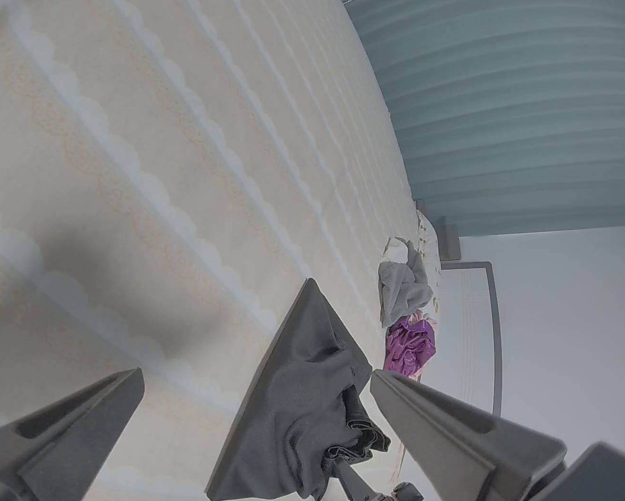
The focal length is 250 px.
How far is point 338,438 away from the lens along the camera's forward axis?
0.292m

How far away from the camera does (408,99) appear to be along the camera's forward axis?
4.280ft

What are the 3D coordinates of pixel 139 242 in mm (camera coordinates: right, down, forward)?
(-96, -5, 118)

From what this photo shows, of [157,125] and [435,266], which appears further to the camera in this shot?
[435,266]

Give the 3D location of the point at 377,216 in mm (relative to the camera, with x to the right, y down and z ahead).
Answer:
(152, -78, 584)

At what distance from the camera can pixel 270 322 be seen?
21.7 centimetres

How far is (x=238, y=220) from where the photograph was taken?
0.630 ft

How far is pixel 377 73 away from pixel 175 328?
1.583m

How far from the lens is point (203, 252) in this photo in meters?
0.159

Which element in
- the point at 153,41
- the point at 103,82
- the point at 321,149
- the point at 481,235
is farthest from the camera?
the point at 481,235

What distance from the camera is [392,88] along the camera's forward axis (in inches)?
50.49

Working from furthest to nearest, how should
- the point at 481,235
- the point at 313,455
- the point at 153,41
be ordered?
1. the point at 481,235
2. the point at 313,455
3. the point at 153,41

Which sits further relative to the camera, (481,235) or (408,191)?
(481,235)

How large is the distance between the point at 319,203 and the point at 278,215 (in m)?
0.095

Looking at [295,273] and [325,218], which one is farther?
[325,218]

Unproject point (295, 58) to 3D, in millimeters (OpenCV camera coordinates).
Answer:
(-12, -279, 310)

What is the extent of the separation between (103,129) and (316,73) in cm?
37.6

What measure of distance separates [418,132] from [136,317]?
5.574ft

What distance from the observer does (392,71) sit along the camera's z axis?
3.964 feet

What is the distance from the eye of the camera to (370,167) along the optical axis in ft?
1.902

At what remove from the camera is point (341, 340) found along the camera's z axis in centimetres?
32.8

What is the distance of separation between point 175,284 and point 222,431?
0.122 m

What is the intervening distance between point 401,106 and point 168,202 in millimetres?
1581
